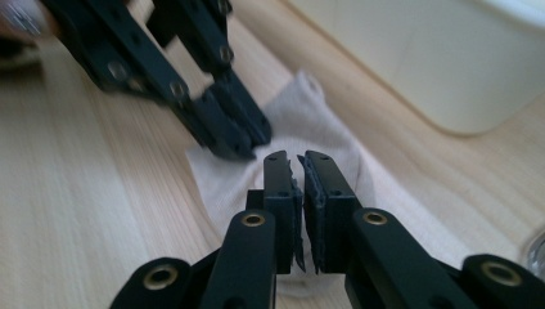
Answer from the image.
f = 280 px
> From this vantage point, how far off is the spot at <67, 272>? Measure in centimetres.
about 13.6 cm
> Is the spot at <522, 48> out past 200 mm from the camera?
no
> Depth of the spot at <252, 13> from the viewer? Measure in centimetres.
about 22.8 cm
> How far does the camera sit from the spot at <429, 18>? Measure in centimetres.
about 12.8 cm
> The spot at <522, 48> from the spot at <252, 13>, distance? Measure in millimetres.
about 182 mm
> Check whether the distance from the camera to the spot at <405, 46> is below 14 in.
yes
